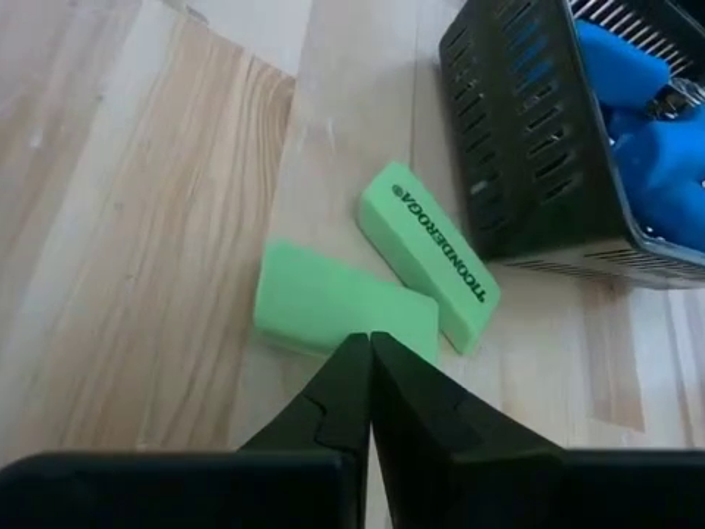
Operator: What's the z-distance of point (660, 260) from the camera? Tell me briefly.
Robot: 138 millimetres from the camera.
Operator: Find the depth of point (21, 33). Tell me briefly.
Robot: Looks like 88 millimetres.
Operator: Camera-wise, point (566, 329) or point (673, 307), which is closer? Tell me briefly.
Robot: Point (566, 329) sits closer.
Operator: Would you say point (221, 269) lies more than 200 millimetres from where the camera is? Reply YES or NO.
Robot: NO
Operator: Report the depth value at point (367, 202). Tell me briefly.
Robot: 117 millimetres or so.
